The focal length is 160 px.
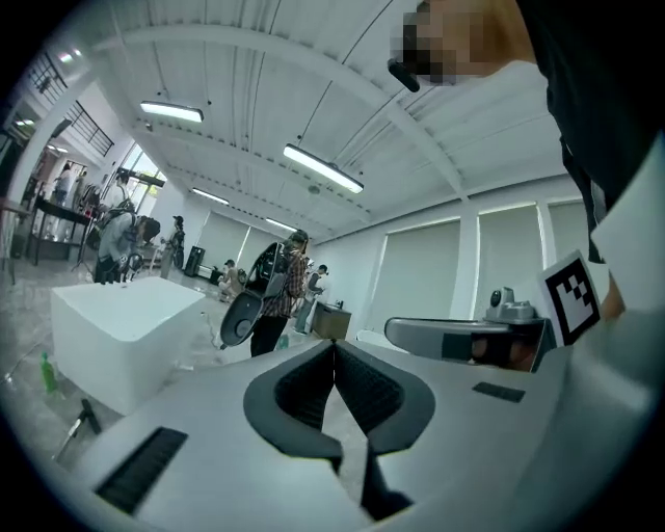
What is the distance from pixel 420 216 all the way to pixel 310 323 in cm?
313.5

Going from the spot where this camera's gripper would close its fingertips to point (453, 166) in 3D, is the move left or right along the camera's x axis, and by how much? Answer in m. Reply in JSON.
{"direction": "right", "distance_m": 1.503}

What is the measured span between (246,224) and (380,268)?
14.214 feet

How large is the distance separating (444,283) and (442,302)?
27.8 centimetres

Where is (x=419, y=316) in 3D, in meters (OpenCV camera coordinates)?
(1.284, 0.783, 2.095)

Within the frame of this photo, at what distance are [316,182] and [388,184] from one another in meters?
1.31

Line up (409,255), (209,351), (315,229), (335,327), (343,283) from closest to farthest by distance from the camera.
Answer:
1. (209,351)
2. (409,255)
3. (335,327)
4. (343,283)
5. (315,229)

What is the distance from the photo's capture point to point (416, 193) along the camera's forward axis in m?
2.26

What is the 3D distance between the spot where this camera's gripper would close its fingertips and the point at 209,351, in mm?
2195

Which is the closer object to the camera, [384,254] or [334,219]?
[384,254]

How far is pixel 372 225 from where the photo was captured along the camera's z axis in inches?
140.14

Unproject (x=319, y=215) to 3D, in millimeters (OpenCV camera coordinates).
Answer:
(-367, -1335, 4204)

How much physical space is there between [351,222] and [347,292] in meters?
1.84

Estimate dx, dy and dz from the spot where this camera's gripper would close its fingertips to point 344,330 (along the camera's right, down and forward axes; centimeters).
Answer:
(23.7, 136.4, 303.8)

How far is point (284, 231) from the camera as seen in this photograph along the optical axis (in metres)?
5.05

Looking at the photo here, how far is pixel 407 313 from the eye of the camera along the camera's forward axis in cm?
226.9

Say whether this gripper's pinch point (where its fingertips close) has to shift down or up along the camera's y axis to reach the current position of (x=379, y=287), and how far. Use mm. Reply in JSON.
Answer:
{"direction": "down", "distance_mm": 400}

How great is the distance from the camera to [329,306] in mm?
3476

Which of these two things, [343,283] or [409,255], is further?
[343,283]

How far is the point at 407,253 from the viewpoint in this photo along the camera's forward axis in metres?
2.61

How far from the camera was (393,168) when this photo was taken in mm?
1945

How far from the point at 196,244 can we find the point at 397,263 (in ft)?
19.02

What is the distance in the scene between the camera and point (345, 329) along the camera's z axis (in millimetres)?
3154

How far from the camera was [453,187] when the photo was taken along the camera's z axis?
1.61m

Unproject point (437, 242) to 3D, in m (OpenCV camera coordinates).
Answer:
(1.633, -0.331, 2.161)

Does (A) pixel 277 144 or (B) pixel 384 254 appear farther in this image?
(B) pixel 384 254

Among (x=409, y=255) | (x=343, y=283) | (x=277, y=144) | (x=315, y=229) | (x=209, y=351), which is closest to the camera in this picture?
(x=209, y=351)
